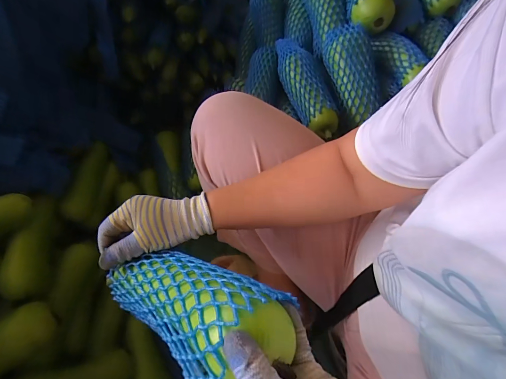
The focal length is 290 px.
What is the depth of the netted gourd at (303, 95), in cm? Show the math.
Opposite edges: (283, 38), (328, 139)
True size ≈ 22.8 cm
Apparent size = sqrt((328 - 283)^2 + (139 - 38)^2) = 111 px
Depth = focal length * true size / apparent size = 290 * 22.8 / 111 = 59.6 cm
